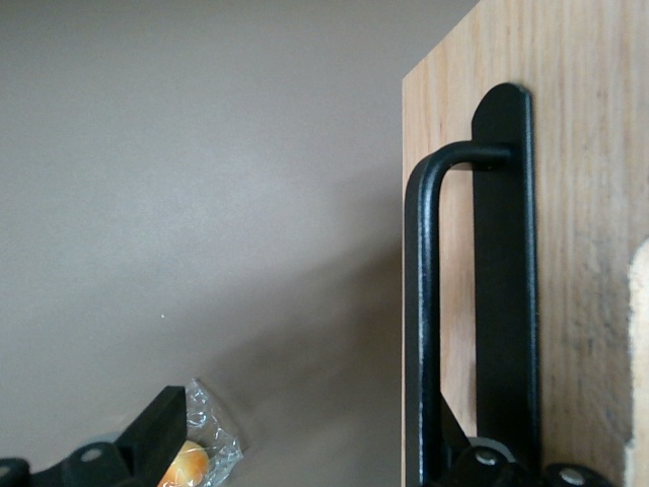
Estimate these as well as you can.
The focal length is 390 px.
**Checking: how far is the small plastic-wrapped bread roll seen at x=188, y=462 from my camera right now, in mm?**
I'd estimate 324 millimetres.

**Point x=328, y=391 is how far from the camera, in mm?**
I'd say 365 millimetres.

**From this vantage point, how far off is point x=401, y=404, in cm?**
38.1 centimetres.

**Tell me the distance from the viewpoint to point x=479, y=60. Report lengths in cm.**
I'd say 14.3 centimetres.

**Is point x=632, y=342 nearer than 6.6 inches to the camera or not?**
Yes.

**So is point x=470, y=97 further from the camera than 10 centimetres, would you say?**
Yes.

